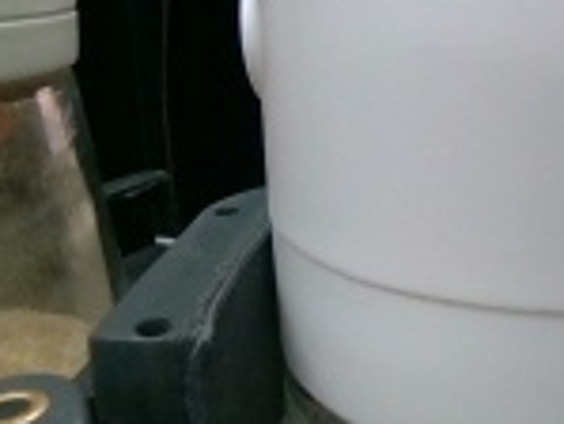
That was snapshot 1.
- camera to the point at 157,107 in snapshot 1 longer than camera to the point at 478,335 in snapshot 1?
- yep
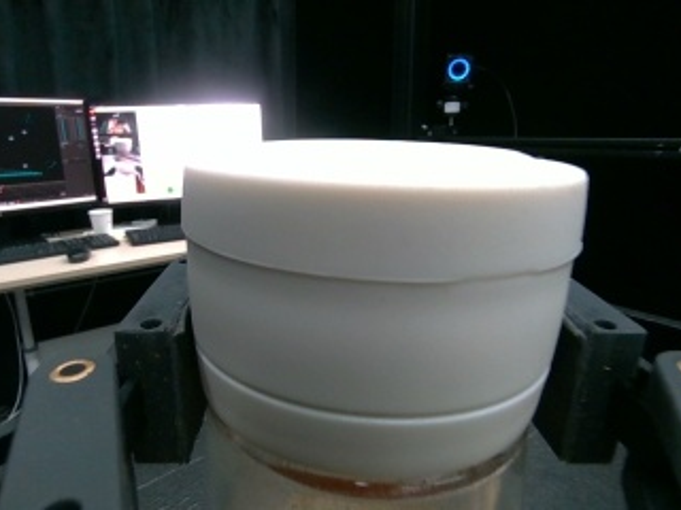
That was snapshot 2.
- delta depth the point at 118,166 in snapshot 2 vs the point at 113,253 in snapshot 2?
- ~34.2 cm
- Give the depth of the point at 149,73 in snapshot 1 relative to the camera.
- ~131.6 cm
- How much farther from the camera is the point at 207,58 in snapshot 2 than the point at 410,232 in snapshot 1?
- 247.2 cm
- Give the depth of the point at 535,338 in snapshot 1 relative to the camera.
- ~6.2 cm
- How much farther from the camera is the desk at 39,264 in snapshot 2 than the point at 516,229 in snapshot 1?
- 110.4 cm
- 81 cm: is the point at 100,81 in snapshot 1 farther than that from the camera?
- yep
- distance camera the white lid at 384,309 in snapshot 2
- ~5.3 cm
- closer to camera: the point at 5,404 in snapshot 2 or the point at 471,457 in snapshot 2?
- the point at 471,457 in snapshot 2
